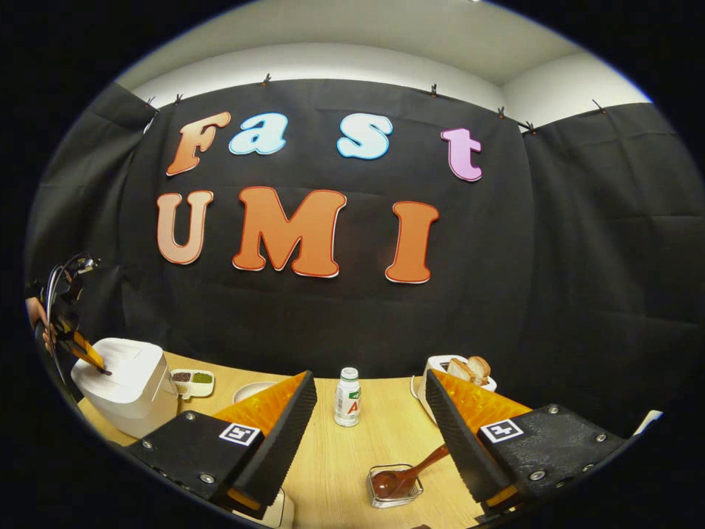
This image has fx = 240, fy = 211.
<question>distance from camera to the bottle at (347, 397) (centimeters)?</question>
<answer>It's about 43.9cm away.</answer>
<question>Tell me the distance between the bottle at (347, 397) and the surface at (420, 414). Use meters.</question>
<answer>Straight line: 0.243m.</answer>
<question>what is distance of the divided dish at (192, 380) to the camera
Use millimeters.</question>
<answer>About 509mm from the camera.</answer>
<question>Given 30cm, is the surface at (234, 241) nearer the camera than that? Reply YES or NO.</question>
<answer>NO</answer>
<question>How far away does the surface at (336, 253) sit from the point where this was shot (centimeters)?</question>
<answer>74.8cm or so.</answer>
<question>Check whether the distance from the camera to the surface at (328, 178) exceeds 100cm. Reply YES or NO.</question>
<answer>NO</answer>
